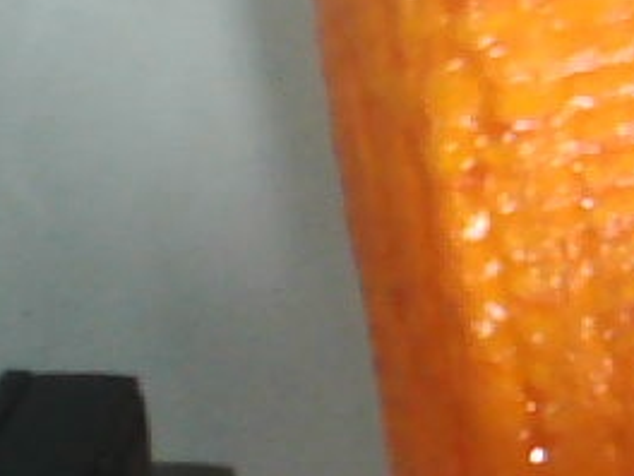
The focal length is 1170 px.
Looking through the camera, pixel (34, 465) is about 0.098 m away.
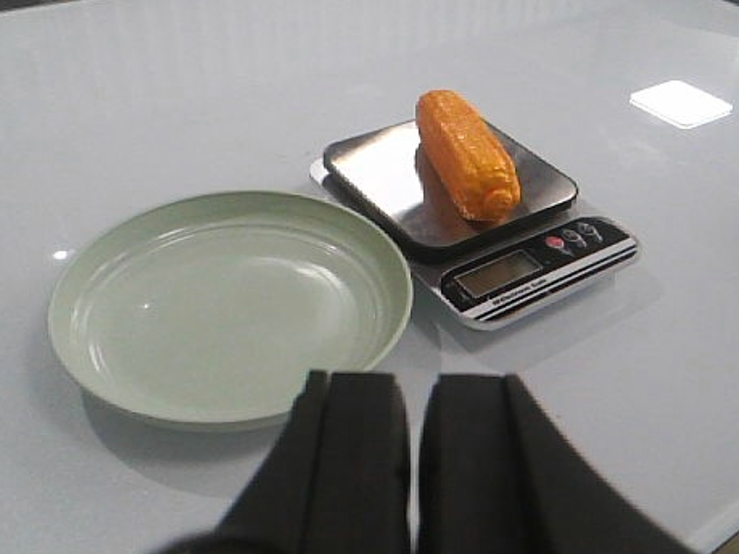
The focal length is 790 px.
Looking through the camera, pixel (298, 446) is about 0.094 m away.
